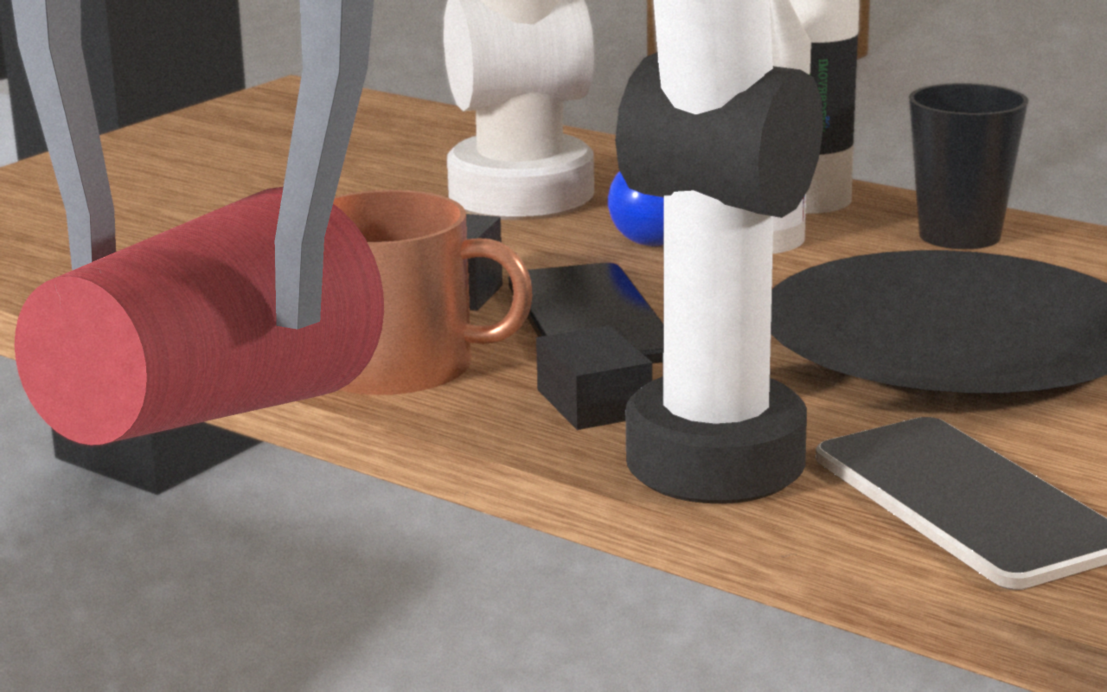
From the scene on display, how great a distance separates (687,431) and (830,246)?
36.6 centimetres

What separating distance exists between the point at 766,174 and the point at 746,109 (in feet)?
0.098

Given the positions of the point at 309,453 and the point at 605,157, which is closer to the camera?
the point at 309,453

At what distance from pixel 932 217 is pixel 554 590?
3.937 feet

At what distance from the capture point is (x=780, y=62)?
120.7 cm

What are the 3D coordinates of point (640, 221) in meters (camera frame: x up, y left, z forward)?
(0.077, -0.054, 1.241)

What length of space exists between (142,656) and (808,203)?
120.6 cm

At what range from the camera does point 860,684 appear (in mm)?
2168

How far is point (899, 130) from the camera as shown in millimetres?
4109

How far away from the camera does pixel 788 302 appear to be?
3.736ft

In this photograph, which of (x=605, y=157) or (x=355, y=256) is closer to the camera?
(x=355, y=256)

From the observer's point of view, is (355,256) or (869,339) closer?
(355,256)

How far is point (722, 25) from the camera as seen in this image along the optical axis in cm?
85.7

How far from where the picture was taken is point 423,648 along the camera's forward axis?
2254 millimetres

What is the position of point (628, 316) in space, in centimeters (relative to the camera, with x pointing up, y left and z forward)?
(1.7, -4.2, 113.8)

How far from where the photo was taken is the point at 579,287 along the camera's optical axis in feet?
3.875

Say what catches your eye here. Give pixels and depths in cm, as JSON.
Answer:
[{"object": "plate", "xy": [946, 320], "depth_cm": 113.4}, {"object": "phone", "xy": [970, 501], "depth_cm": 91.7}]

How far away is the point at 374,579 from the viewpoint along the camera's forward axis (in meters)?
2.404
